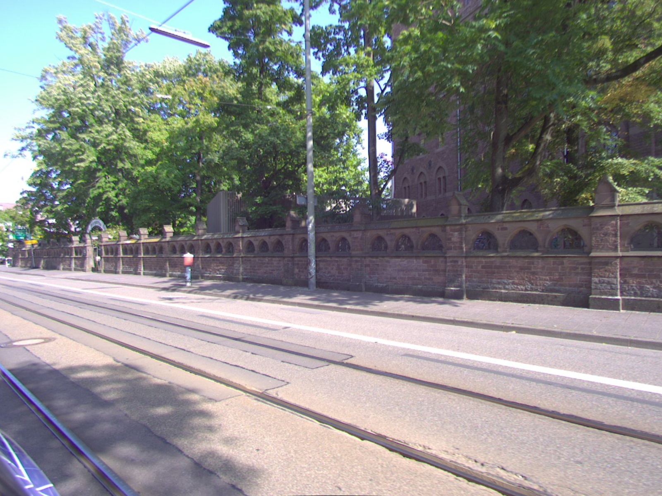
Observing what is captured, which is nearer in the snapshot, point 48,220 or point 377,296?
point 377,296

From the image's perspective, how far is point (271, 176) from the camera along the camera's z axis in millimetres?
23291

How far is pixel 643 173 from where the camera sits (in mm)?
14868

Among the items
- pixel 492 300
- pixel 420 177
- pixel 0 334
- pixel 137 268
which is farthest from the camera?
pixel 420 177

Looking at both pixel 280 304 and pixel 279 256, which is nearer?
pixel 280 304

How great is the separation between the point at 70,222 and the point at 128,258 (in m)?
25.8

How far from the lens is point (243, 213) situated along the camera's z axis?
22633 millimetres

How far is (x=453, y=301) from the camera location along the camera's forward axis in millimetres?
10590

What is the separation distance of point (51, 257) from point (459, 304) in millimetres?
42472

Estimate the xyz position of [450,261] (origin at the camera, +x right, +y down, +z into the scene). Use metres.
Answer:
(3.27, 0.35, 11.22)

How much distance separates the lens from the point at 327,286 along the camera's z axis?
14611 millimetres

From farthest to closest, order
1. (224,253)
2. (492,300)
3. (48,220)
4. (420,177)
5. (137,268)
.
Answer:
(48,220) > (420,177) > (137,268) > (224,253) > (492,300)

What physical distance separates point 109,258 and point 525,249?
28202 mm

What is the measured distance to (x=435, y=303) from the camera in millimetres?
10476

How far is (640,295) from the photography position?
8404 mm

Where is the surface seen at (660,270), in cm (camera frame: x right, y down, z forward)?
(664, 43, 819)

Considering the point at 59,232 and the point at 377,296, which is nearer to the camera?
the point at 377,296

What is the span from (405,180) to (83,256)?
29232mm

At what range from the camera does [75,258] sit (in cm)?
3527

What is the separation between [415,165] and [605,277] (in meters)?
31.3

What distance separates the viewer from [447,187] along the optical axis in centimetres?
3454

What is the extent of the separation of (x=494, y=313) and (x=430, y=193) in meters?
29.2

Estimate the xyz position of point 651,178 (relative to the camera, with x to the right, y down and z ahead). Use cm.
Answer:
(1250, -264, 1588)
